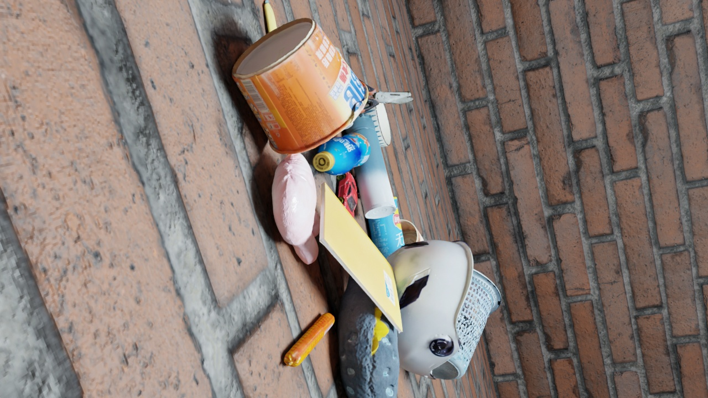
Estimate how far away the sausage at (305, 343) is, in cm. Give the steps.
Endpoints: (331, 313), (286, 365)
True size: about 9.0 cm
Size in the image = sqrt((331 - 286)^2 + (365 - 313)^2) = 69 px
Focal length: about 510 px
Depth = focal length * true size / size in the image = 510 * 9.0 / 69 = 66.5 cm
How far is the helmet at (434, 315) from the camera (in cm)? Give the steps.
Endpoints: (413, 242), (430, 376)
True size: about 24.1 cm
Size in the image = sqrt((430 - 413)^2 + (376 - 242)^2) = 135 px
Depth = focal length * true size / size in the image = 510 * 24.1 / 135 = 91.0 cm
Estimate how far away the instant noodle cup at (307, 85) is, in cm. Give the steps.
Endpoints: (262, 36), (330, 139)
True size: about 15.5 cm
Size in the image = sqrt((330 - 262)^2 + (139 - 36)^2) = 123 px
Depth = focal length * true size / size in the image = 510 * 15.5 / 123 = 64.3 cm
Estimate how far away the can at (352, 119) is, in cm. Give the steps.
Endpoints: (340, 48), (349, 127)
True size: about 14.5 cm
Size in the image = sqrt((349 - 340)^2 + (127 - 48)^2) = 80 px
Depth = focal length * true size / size in the image = 510 * 14.5 / 80 = 92.4 cm
